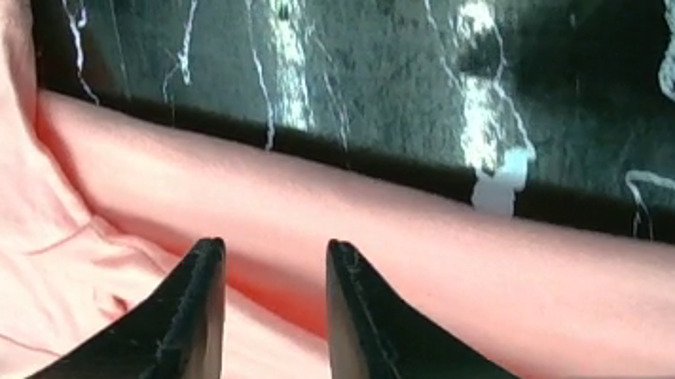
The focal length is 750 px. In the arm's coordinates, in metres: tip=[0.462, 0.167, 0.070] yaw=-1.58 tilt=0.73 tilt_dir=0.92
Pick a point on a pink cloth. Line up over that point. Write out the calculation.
Pink cloth: at (19, 213)
Spot straight below the gripper: (406, 150)
Offset right in the picture ≈ -0.149 m
Offset up in the picture ≈ -0.060 m
Picture right, in the arm's axes = (cos(yaw), sin(yaw)) = (cos(-1.58), sin(-1.58)) = (-0.009, -1.000)
Picture up, in the arm's axes = (-sin(yaw), cos(yaw)) = (1.000, -0.009)
Move = offset right × picture right + offset up × picture up = -0.149 × (-0.009, -1.000) + (-0.060) × (1.000, -0.009) = (-0.059, 0.150) m
Target = tip + move = (0.462, 0.167) + (-0.059, 0.150) = (0.403, 0.317) m
Length of the move = √((-0.059)² + 0.150²) = 0.161 m
Lined up to begin with (within 0.02 m)? 0.161 ≥ 0.02, so no
